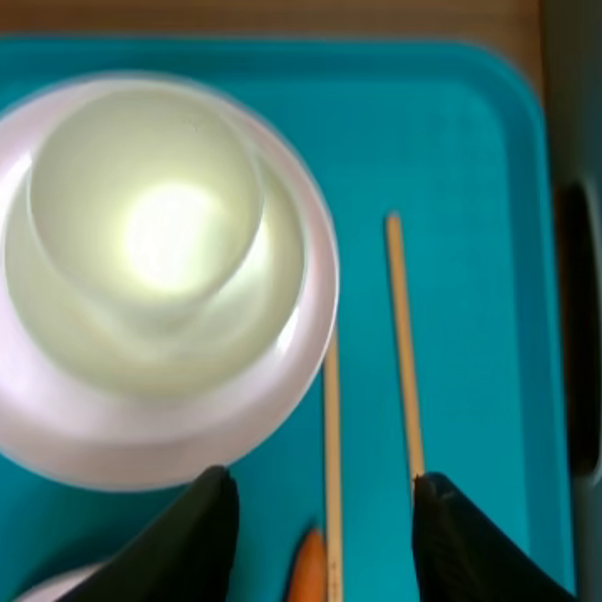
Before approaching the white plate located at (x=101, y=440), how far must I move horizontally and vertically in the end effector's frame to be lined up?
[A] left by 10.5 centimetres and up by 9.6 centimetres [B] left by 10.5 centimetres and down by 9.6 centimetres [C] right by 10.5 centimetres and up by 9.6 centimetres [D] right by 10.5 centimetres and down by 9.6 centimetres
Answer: [B] left by 10.5 centimetres and down by 9.6 centimetres
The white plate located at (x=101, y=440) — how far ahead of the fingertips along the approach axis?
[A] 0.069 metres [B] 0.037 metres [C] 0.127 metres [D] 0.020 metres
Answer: [C] 0.127 metres
